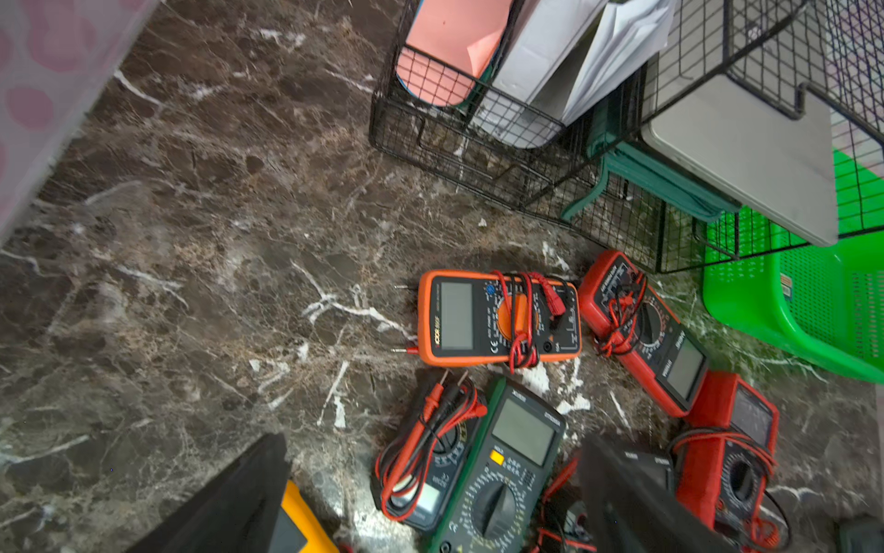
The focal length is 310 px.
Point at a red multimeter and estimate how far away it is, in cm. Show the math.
Position in the image: (658, 350)
Opposite edges: (590, 269), (695, 398)
Span in the image = √((695 - 590)² + (398 - 269)²) = 166 px
True span ≈ 18.3 cm
Distance from the camera = focal length × true span / span in the image = 310 × 18.3 / 166 = 34.2 cm
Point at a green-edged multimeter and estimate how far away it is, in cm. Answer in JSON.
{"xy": [508, 467], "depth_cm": 28.8}
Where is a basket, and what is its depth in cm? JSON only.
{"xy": [765, 304], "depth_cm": 34.2}
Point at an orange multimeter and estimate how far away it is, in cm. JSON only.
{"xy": [464, 314], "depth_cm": 28.4}
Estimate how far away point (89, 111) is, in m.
0.26
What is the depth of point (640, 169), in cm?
27.8
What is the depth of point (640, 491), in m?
0.07
